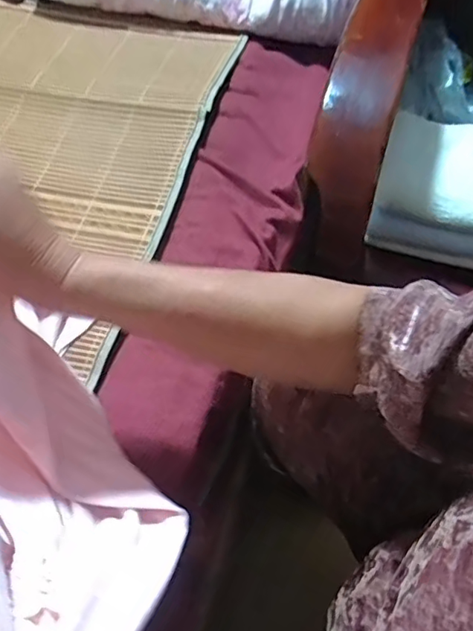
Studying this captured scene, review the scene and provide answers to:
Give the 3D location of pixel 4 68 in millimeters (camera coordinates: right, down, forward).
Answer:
(-276, -290, 745)

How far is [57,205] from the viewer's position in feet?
2.049

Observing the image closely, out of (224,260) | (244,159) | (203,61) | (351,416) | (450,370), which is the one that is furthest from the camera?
(203,61)

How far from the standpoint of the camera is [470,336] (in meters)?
0.309

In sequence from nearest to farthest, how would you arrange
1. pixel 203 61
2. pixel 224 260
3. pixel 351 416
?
pixel 351 416, pixel 224 260, pixel 203 61

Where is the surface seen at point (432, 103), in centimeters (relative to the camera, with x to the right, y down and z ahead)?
(26.8, -28.5, 77.7)

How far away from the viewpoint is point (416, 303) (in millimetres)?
354

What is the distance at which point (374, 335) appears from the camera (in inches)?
14.79

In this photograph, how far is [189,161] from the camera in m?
0.618

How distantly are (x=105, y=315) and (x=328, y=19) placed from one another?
1.768 ft

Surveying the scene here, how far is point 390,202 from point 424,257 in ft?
0.282

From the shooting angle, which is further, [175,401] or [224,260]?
[224,260]

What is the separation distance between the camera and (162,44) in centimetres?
76.1

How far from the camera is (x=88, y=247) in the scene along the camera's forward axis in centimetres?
58.4

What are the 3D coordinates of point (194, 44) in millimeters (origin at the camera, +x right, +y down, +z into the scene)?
(-49, -335, 758)

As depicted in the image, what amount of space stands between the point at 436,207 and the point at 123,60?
419mm

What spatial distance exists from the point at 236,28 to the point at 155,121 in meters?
0.189

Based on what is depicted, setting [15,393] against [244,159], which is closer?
[15,393]

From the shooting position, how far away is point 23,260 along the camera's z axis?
35.8 centimetres

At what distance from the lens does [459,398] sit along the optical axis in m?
0.316

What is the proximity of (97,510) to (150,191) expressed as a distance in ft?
1.131

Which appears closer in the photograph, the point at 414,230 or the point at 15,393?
the point at 15,393

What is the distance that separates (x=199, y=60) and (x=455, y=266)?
0.403 meters
